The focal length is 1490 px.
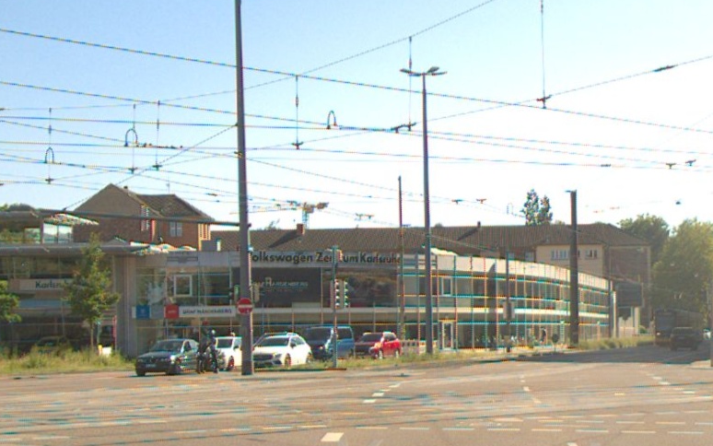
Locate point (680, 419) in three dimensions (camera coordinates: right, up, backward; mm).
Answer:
(5480, -3162, -24755)

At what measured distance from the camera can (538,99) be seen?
94.6 feet

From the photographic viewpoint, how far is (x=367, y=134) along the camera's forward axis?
32.0m

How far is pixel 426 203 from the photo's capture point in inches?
3028

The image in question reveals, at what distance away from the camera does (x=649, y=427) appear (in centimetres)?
2304

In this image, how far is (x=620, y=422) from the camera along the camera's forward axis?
78.7 feet

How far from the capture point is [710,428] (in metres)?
22.9

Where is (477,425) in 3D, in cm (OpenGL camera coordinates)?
(194, -309, -2365)

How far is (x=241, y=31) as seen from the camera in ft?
184

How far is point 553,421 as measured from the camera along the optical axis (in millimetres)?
24213

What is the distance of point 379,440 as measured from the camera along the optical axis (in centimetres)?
2064
